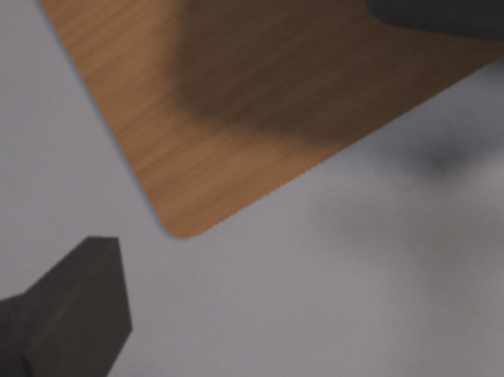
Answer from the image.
- fingers to pixel column 250, row 135 forward along the approach axis (cm): 12.3
- L/R of pixel column 250, row 135 w.r.t. gripper: left
- claw tip to pixel column 201, row 166 distance (cm): 13.3
